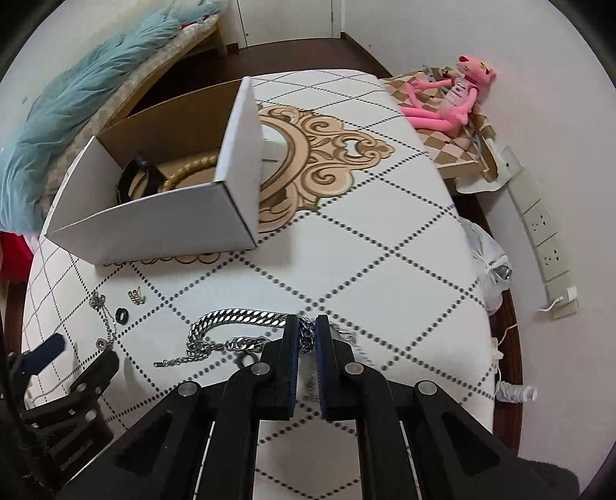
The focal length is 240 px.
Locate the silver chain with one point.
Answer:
(230, 319)

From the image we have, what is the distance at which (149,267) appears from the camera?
0.161 meters

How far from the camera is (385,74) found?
0.980 meters

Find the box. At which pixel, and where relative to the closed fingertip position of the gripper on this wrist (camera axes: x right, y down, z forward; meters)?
[153,219], offset (-0.087, -0.060, -0.016)

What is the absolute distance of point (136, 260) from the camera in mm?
161

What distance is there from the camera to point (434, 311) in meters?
0.137

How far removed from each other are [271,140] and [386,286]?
0.167m

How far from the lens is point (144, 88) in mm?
567

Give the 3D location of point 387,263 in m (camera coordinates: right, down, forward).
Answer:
(0.054, 0.001, 0.152)

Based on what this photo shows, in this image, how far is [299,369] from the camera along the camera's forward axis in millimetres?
131

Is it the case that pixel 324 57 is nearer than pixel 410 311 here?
No

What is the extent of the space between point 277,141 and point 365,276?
0.488ft

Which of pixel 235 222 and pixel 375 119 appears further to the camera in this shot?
pixel 375 119

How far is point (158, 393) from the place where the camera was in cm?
12.4

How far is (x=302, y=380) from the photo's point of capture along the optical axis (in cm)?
12.7

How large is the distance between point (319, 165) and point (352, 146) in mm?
40

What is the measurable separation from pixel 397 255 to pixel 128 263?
21.6 centimetres

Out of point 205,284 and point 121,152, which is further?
point 121,152

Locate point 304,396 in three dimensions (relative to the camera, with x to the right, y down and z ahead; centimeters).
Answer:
(-0.1, 7.9, 12.3)
